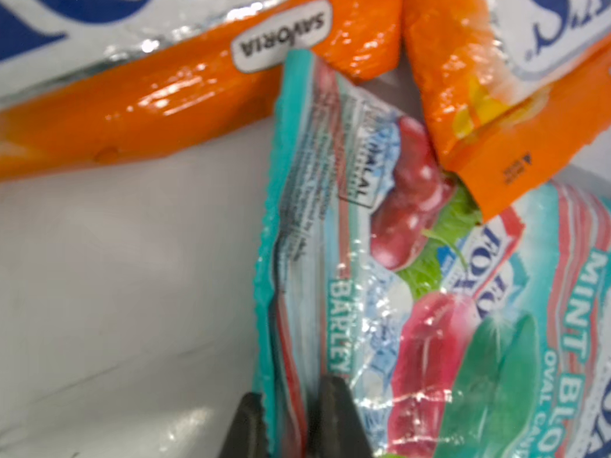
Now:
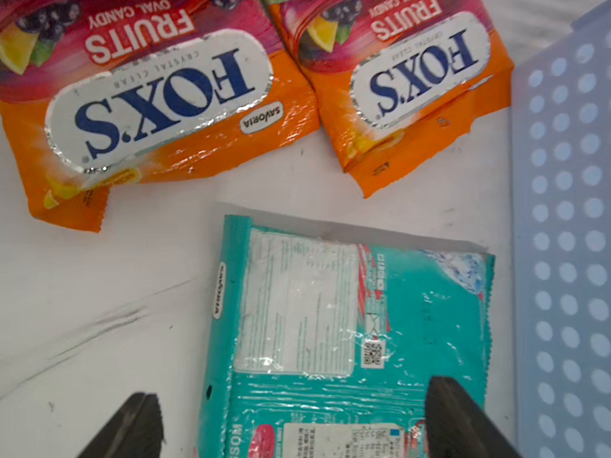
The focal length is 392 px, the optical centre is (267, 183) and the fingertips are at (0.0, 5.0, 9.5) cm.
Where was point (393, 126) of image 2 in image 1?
[544, 77]
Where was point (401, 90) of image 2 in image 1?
out of view
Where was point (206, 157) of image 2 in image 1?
[150, 124]
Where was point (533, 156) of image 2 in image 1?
out of view
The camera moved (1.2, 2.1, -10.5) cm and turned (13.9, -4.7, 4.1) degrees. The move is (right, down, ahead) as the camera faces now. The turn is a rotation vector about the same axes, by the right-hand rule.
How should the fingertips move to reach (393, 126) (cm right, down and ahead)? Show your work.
Same point in image 1: (544, 77)
Lens distortion: small
Without the rotation = (544, 77) rotated by (-13.9, 4.7, -4.1) degrees = (577, 150)
Shift in x = 577 - 393 = 184 px
Pixels from centre = 577 - 267 = 310 px
Depth = (focal length * move right - pixels from centre * move ahead) / shift = (392 * 1.2 - 310 * (-10.5)) / 184 = (470.4 - (-3255)) / 184 = 3725.4 / 184 = 20.2 cm
Right of the camera ~ 6.5 cm
Down from the camera ~ -2.7 cm
From the fingertips = (right, down, depth) - fingertips = (6.5, -2.7, 20.2) - (0.0, 5.0, 9.5) = (6.5, -7.7, 10.7) cm
Is that point where the fingertips would close? no
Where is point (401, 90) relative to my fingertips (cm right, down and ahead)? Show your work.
Same point in image 1: out of view, so can't triangulate
Depth by eye ~ 20.1 cm
Right of the camera ~ 6.8 cm
Down from the camera ~ -4.5 cm
From the fingertips = (right, down, depth) - fingertips = (6.8, -4.5, 20.1) - (0.0, 5.0, 9.5) = (6.8, -9.5, 10.6) cm
Is that point where the fingertips would close? no
